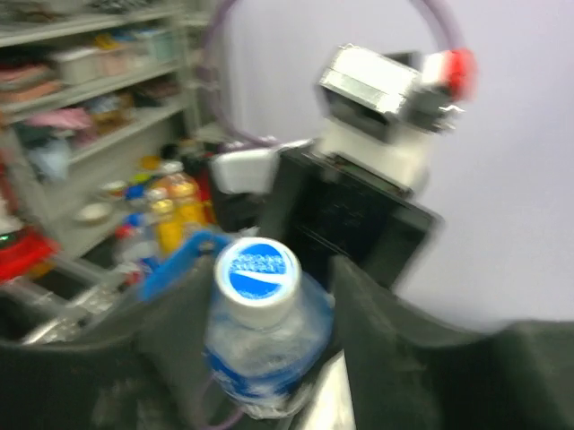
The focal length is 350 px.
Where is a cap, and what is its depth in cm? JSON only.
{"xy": [257, 270], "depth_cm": 13.4}
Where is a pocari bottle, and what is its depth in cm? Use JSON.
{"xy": [270, 327], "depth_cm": 14.4}
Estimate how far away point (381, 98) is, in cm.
15.5
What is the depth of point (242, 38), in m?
0.66
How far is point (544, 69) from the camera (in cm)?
49.3
